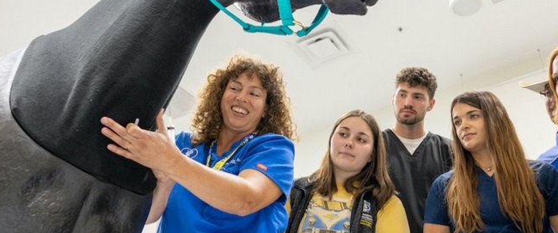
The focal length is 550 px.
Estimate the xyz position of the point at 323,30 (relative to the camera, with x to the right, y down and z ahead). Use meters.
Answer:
(0.33, -0.64, 4.05)

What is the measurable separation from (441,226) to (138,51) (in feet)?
3.59

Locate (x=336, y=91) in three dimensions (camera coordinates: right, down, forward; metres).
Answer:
(0.52, -0.22, 4.91)

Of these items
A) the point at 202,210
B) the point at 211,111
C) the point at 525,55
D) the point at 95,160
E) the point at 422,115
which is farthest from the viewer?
the point at 525,55

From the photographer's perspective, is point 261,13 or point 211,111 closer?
point 261,13

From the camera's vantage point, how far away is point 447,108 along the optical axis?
15.7 ft

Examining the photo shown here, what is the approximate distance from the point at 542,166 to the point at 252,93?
36.9 inches

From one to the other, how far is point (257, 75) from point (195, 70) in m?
3.06

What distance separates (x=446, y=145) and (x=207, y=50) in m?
2.32

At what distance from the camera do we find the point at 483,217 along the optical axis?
151 cm

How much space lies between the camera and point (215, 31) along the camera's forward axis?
12.8 ft

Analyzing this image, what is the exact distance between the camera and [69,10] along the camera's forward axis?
10.8ft

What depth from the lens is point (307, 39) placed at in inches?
165

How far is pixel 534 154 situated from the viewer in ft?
13.6

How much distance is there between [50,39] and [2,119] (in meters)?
0.20

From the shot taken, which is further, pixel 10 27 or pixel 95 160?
pixel 10 27

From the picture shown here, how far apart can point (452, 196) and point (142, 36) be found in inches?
41.2

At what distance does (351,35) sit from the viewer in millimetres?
4148

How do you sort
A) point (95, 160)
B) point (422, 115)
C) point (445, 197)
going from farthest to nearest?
1. point (422, 115)
2. point (445, 197)
3. point (95, 160)

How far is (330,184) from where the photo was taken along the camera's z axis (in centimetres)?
180

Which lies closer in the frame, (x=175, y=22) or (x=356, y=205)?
(x=175, y=22)

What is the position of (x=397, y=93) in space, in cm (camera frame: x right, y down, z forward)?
(52, -10, 238)

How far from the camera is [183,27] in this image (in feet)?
3.21
